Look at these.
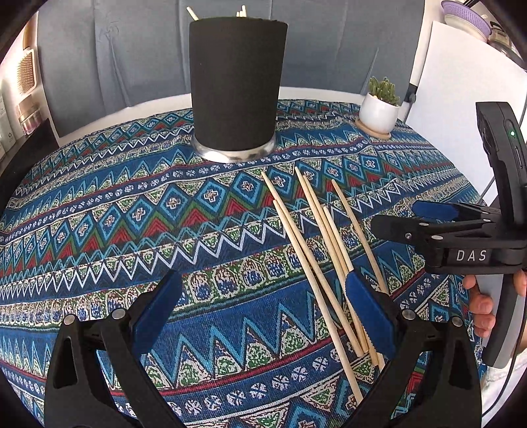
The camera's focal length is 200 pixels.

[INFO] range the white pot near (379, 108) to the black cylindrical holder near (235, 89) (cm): 27.9
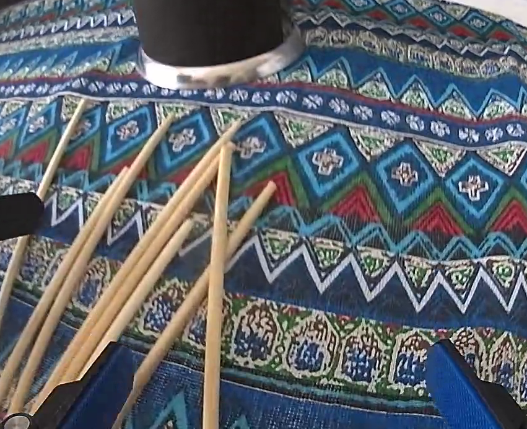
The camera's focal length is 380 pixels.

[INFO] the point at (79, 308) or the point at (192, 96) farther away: point at (192, 96)
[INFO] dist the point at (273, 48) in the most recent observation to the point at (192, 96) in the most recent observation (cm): 5.9
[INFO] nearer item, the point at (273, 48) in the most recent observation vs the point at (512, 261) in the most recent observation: point at (512, 261) in the most recent observation
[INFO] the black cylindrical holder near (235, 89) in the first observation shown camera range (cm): 17.0
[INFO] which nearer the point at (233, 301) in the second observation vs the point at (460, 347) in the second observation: point at (460, 347) in the second observation
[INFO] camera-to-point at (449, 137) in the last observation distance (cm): 18.4
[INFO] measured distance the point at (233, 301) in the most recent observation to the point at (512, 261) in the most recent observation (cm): 11.1
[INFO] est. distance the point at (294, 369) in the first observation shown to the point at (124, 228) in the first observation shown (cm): 18.0
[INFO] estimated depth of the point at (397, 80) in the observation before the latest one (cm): 50.0
